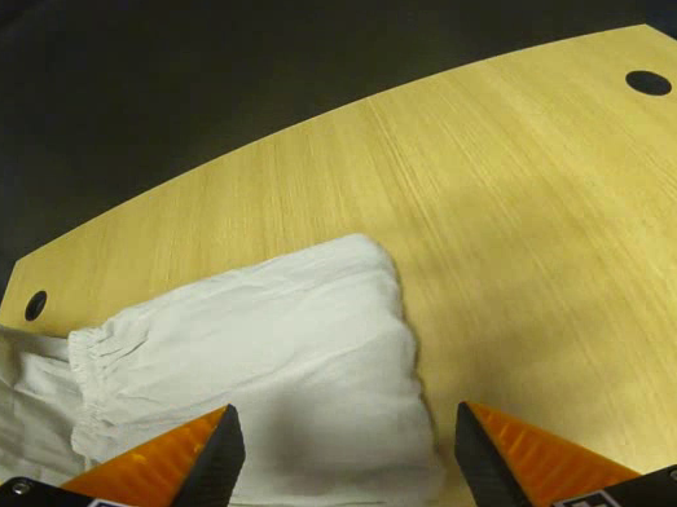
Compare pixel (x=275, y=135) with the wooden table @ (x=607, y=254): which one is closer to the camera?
The wooden table @ (x=607, y=254)
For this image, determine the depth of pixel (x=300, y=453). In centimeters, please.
22.5 centimeters
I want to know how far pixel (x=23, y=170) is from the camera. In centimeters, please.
43.7 centimeters
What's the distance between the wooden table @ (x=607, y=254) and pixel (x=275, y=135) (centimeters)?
42.1 centimeters
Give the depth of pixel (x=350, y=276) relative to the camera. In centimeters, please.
29.6 centimeters
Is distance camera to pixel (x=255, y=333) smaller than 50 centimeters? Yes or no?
Yes
